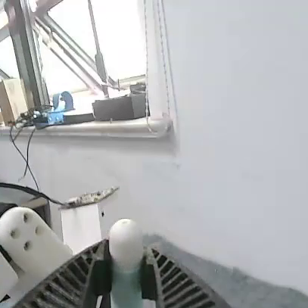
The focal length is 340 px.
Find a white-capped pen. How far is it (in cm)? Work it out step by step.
Pixel: (125, 303)
Endpoints: (111, 290), (141, 290)
Apparent size = 141 - 111 = 30 px
Real size ≈ 1.1 cm
Depth = focal length × real size / apparent size = 340 × 1.1 / 30 = 12.5 cm
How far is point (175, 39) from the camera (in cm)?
62.3
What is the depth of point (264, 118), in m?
0.520
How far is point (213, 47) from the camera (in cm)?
56.2
